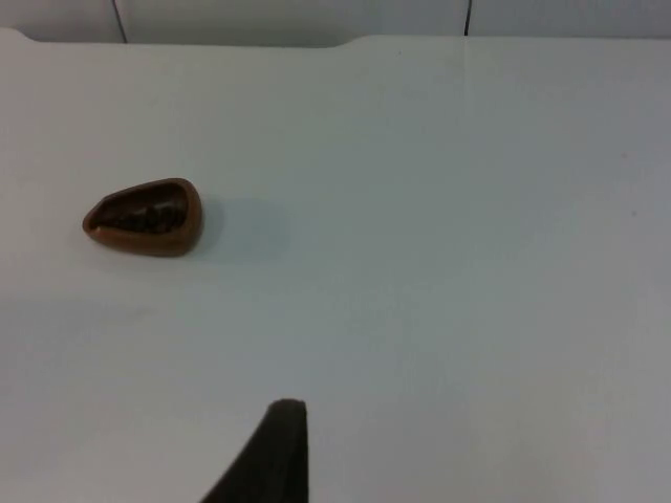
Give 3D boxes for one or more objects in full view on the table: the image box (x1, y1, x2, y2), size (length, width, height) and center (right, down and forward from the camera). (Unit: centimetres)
brown wooden bowl: [83, 178, 202, 257]; [9.0, 5.8, 3.3]; [-15.3, -2.2, 51.7] cm

